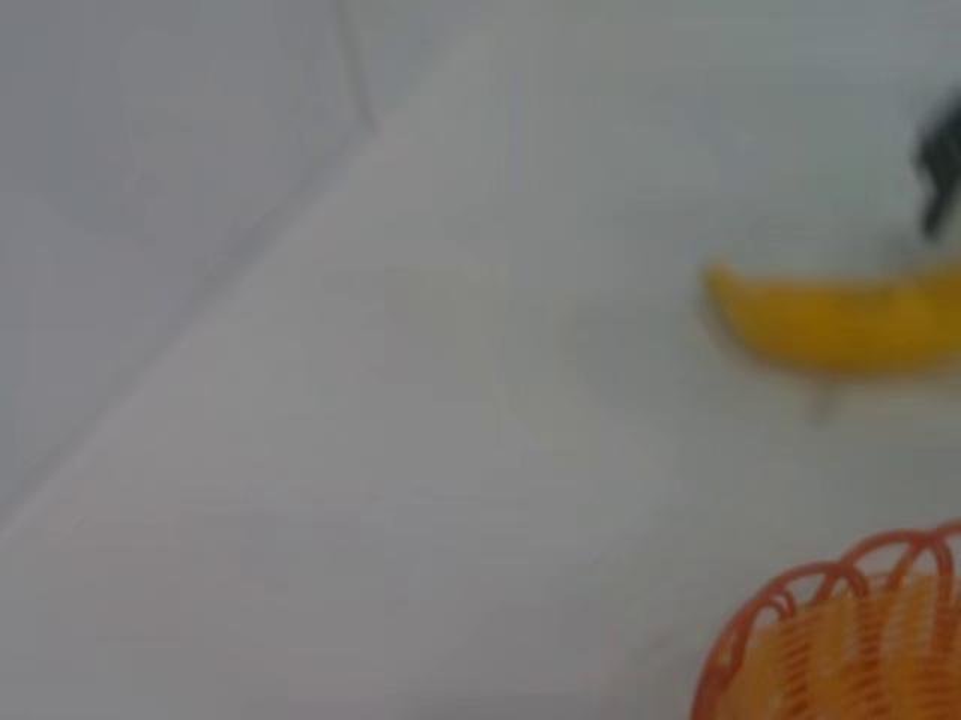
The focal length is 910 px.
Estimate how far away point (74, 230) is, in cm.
42.0
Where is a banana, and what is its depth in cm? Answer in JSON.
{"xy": [841, 321], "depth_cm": 40.1}
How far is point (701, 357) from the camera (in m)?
0.427
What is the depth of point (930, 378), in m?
0.398
